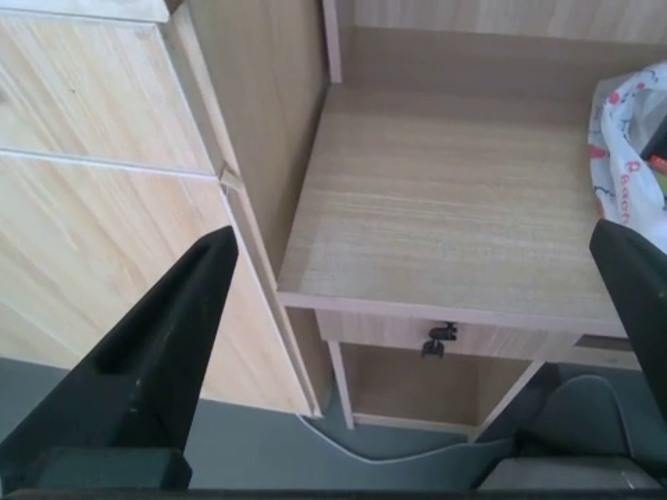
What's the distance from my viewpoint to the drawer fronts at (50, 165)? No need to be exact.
41 cm
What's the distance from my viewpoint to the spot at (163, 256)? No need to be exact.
50 cm
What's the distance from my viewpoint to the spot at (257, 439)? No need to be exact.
105 cm
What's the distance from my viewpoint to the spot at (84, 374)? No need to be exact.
8 cm
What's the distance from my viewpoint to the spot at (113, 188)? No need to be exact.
41 cm
